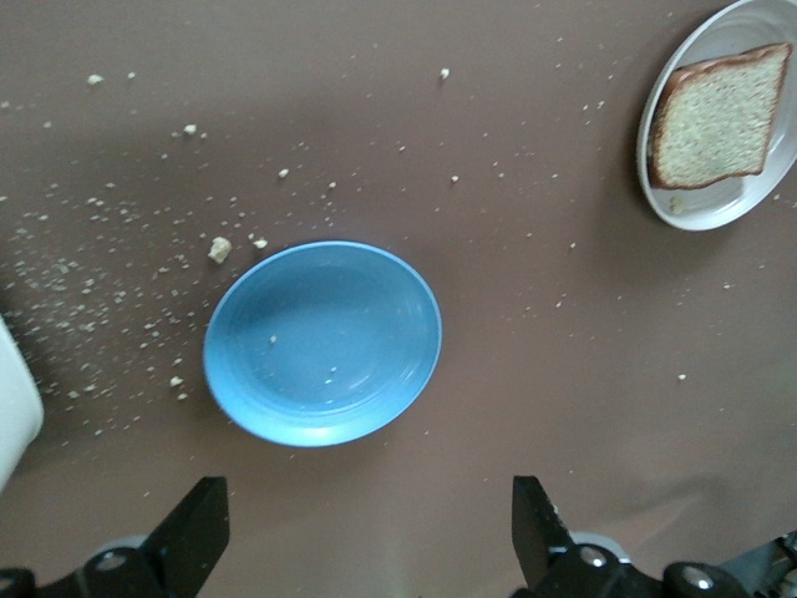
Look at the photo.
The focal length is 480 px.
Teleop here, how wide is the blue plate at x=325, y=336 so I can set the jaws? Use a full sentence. The true width of the blue plate at x=325, y=336 is 19.6 centimeters.
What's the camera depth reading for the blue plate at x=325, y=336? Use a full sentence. The camera is separated from the blue plate at x=325, y=336 by 41.7 centimeters.
